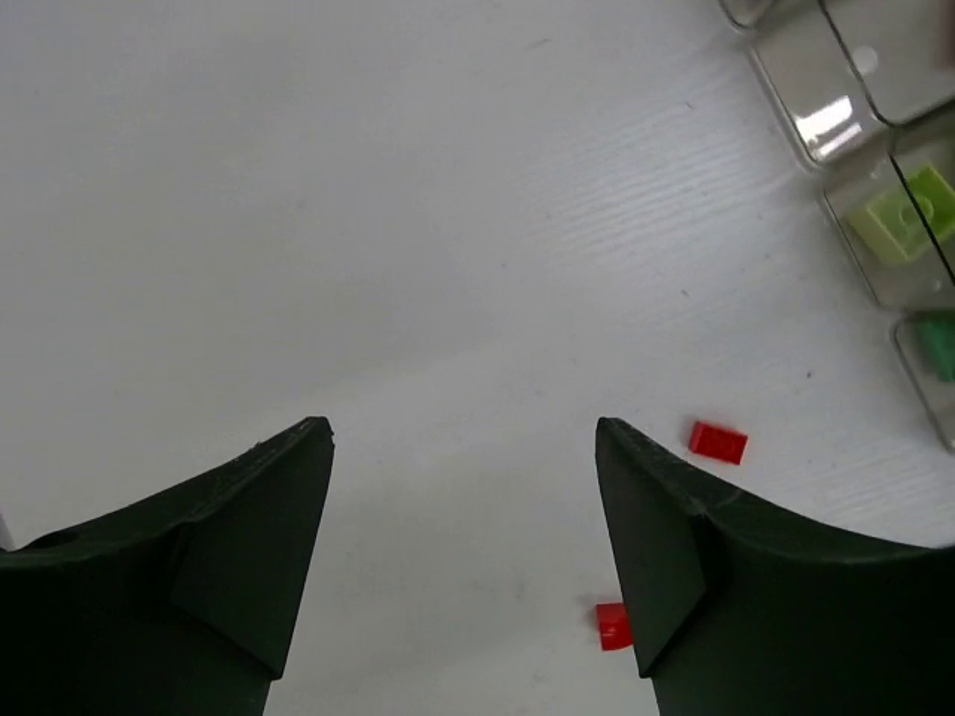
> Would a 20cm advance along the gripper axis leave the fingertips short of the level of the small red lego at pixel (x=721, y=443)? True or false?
False
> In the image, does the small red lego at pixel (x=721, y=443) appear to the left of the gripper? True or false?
False
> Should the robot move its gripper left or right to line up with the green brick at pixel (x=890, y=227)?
Right
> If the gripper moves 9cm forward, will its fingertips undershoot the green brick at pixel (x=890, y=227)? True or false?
True
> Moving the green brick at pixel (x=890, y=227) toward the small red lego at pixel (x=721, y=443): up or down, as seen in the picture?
Down
